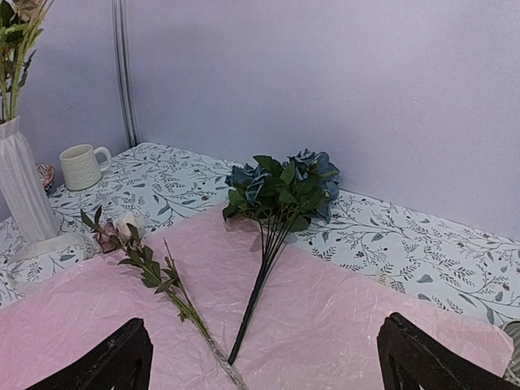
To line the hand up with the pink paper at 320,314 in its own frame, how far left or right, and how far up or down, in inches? right by 2.9 inches, down by 7.3 inches
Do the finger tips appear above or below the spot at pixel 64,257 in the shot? below
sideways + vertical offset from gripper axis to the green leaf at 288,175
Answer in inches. right by 1.8 inches, down by 3.4 inches
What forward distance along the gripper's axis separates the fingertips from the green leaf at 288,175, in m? around 0.379 metres
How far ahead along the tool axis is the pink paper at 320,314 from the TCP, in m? around 0.161 metres
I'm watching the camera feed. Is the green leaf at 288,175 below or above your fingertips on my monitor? above
